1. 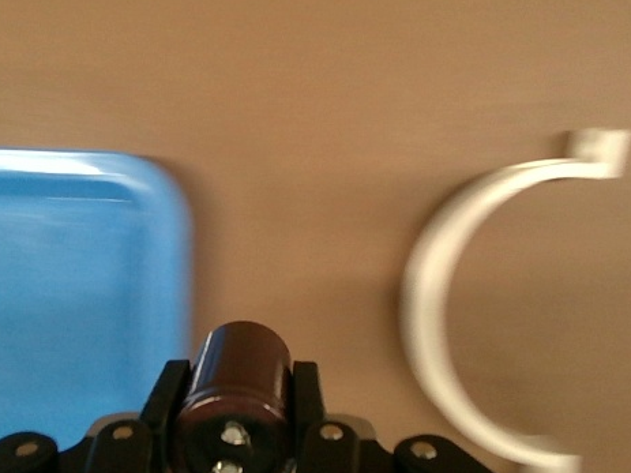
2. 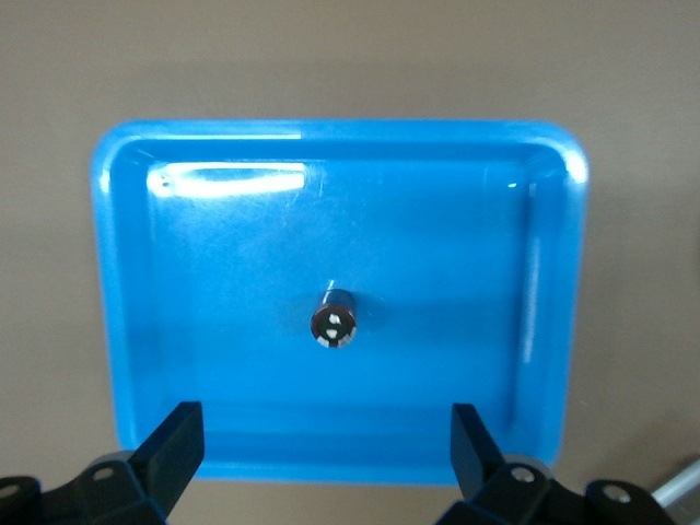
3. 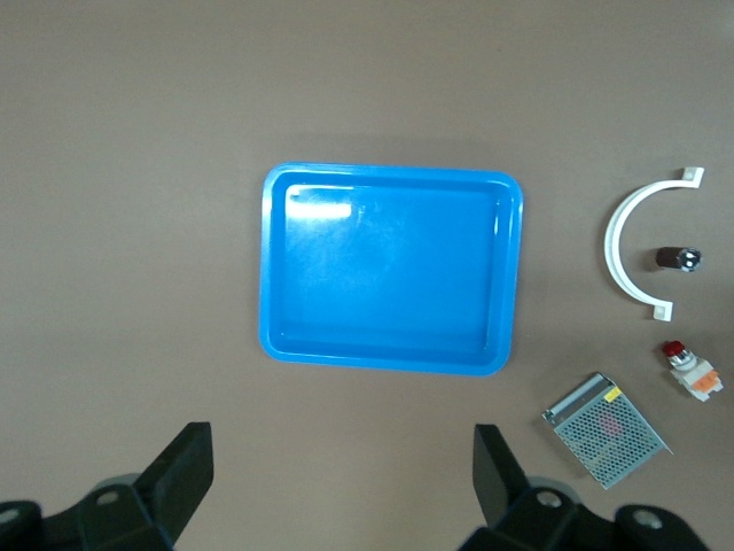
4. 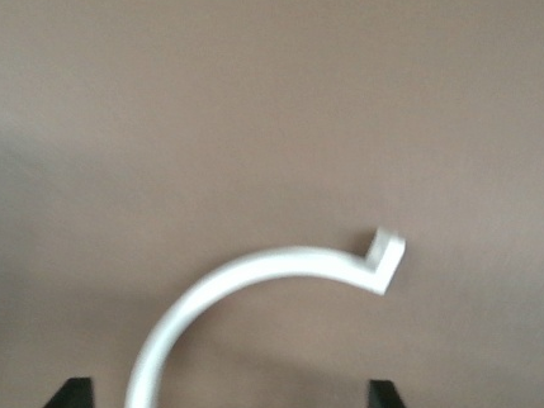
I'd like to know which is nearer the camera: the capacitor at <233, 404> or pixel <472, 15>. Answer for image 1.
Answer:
That would be the capacitor at <233, 404>.
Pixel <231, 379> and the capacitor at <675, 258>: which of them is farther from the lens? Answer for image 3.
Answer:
Pixel <231, 379> is the farther one.
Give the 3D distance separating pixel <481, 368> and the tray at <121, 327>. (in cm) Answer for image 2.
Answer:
My estimate is 27.3 centimeters.
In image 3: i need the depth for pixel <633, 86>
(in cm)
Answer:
I'd say 56.4 centimeters.
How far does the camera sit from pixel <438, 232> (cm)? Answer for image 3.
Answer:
Somewhere near 59.8 centimeters.
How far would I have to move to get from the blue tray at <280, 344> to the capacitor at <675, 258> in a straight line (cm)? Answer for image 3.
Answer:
Close to 51.7 centimeters.
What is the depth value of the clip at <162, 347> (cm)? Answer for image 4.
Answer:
Maybe 21.9 centimeters.
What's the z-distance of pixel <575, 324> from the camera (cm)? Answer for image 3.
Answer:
I'd estimate 60.2 centimeters.
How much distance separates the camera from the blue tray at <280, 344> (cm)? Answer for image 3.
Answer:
The blue tray at <280, 344> sits about 61.0 centimeters away.
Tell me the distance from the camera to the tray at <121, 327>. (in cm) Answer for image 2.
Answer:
Looks like 30.4 centimeters.
